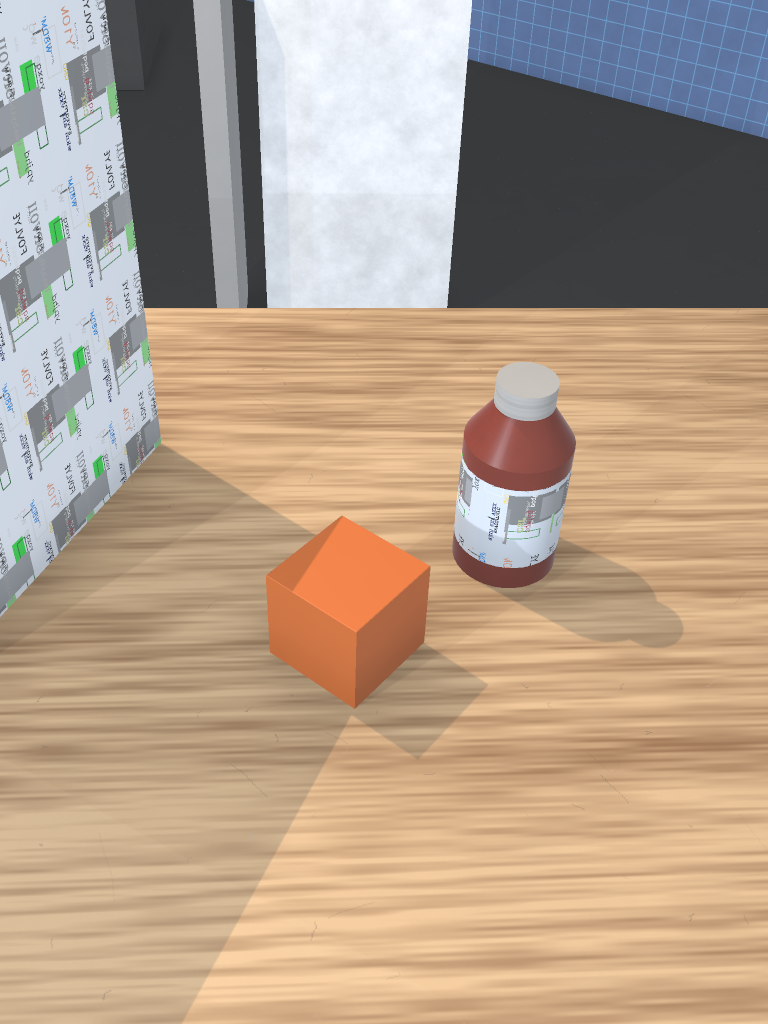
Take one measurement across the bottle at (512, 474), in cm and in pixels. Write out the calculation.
True size ≈ 5.4 cm
Edges: (460, 465), (568, 484)
Apparent size = √((568 - 460)² + (484 - 465)²) = 110 px
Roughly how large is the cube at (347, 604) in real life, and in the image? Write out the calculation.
True size ≈ 7.5 cm
Edges: (302, 672), (389, 543)
Apparent size = √((389 - 302)² + (672 - 543)²) = 156 px
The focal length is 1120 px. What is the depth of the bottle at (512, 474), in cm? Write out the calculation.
Distance = focal length · true size / apparent size = 1120 · 5.4 / 110 = 55.0 cm
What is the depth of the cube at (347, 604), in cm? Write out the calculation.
Distance = focal length · true size / apparent size = 1120 · 7.5 / 156 = 53.8 cm
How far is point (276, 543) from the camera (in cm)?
60.5
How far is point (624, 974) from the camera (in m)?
0.433
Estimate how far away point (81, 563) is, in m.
0.589
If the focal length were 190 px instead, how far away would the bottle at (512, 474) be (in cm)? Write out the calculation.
Distance = focal length · true size / apparent size = 190 · 5.4 / 110 = 9.3 cm
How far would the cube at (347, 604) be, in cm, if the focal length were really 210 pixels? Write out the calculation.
Distance = focal length · true size / apparent size = 210 · 7.5 / 156 = 10.1 cm
